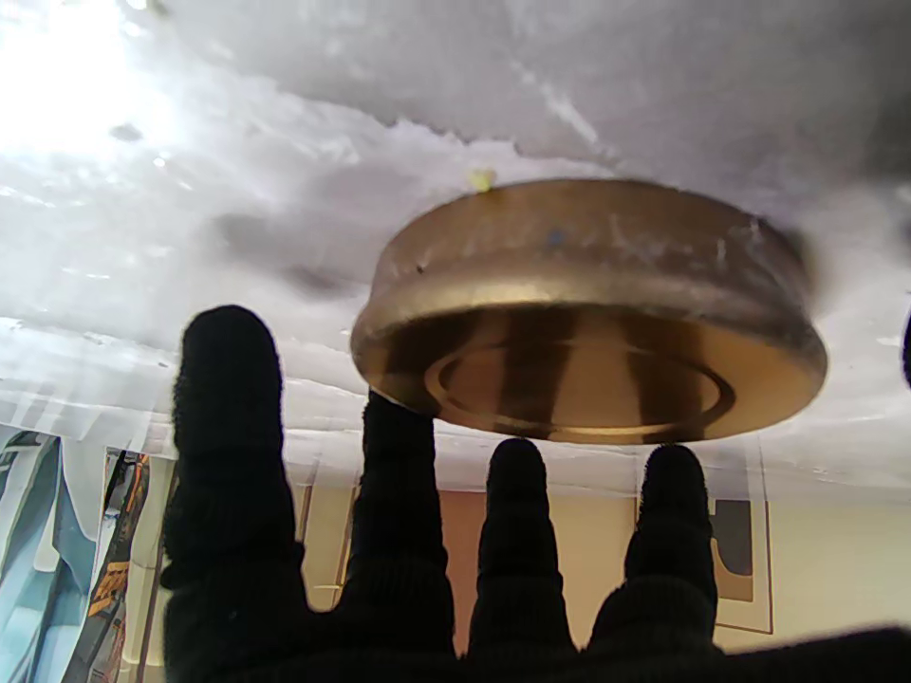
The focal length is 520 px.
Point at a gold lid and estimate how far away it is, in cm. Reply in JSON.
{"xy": [590, 314], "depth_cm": 6.8}
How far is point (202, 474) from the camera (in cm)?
8.0
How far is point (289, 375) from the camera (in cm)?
17.7
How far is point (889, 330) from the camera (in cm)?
10.7
